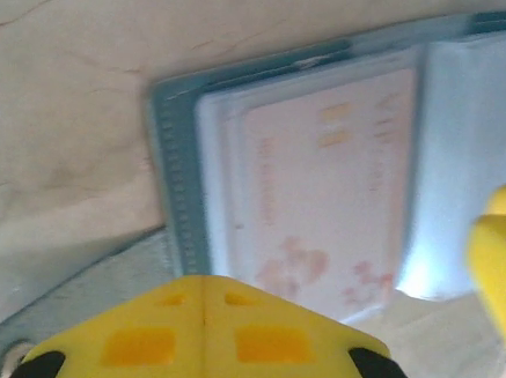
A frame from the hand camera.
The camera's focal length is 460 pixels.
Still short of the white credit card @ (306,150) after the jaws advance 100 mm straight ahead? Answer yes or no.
No
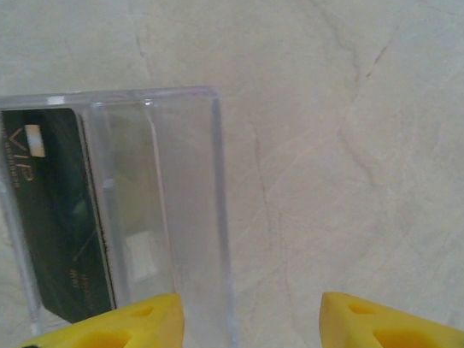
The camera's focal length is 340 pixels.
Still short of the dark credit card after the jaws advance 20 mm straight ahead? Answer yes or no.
Yes
